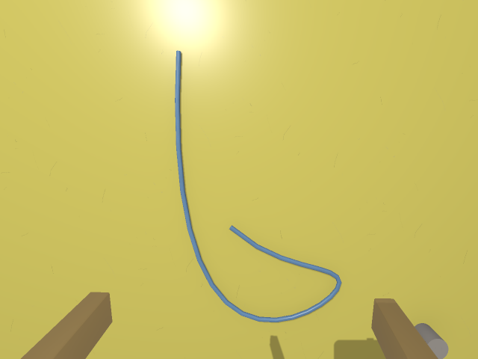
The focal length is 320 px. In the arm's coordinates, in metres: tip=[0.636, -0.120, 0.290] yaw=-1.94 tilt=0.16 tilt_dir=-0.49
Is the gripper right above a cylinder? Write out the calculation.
Cylinder: at (433, 340)
Where the gripper would land: (255, 204)
Error right in the picture ≈ 0.204 m
Error up in the picture ≈ -0.146 m
Picture right, in the arm's axes = (cos(yaw), sin(yaw)) = (cos(-1.94), sin(-1.94)) = (-0.361, -0.933)
Picture up, in the arm's axes = (-sin(yaw), cos(yaw)) = (0.933, -0.361)
Move = error right × picture right + error up × picture up = 0.204 × (-0.361, -0.933) + (-0.146) × (0.933, -0.361) = (-0.210, -0.138) m
Target = tip + move = (0.636, -0.120) + (-0.210, -0.138) = (0.426, -0.258) m
Distance to move = √((-0.210)² + (-0.138)²) = 0.251 m
Lined up (within 0.02 m)? 0.251 ≥ 0.02, so no
